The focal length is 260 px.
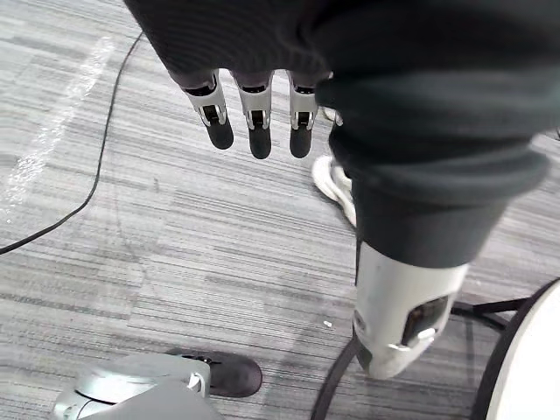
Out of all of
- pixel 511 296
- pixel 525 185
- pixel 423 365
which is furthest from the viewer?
pixel 511 296

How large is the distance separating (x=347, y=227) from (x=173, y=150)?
0.47 meters

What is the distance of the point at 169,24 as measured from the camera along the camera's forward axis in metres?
0.07

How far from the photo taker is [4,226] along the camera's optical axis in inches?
20.17

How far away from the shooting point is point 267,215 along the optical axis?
2.061 ft

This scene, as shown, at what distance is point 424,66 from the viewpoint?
0.160 feet

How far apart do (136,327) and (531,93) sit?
590mm

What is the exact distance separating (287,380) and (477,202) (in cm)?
54.1

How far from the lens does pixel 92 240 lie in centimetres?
53.3

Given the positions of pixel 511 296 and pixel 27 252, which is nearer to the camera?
pixel 27 252

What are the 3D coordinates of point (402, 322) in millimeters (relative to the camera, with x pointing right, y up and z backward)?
(38, -35, -89)

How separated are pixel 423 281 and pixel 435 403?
64.3 centimetres

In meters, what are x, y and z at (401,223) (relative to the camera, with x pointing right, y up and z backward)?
(0.030, -0.001, -0.070)

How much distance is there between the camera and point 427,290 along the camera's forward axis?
79 mm

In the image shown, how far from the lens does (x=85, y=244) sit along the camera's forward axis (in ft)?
1.73

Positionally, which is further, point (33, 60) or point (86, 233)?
point (33, 60)

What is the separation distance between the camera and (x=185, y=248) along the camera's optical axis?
562 millimetres

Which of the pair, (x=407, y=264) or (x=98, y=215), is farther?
(x=98, y=215)

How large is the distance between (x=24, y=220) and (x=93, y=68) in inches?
17.53

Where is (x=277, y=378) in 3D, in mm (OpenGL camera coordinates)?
(-18, -302, -500)

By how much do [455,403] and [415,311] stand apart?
0.66 m

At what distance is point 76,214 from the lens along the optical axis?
0.55m

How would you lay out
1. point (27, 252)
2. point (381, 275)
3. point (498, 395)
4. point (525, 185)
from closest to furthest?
point (525, 185)
point (381, 275)
point (498, 395)
point (27, 252)
